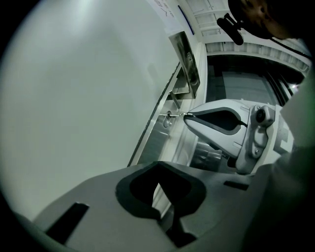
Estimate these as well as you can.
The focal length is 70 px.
Question: Tell me how far into the scene the lock cylinder @ (167, 119) sits, measured from the camera. In millimeters, please. Roughly is fine.
Answer: ~160 mm.

Question: Depth reading at point (130, 70)? In millimeters, please. Roughly is fine.
Answer: ~92 mm.

Question: What's the camera's distance to point (107, 96)? In millimeters, please. Roughly is fine.
Answer: ~77 mm.

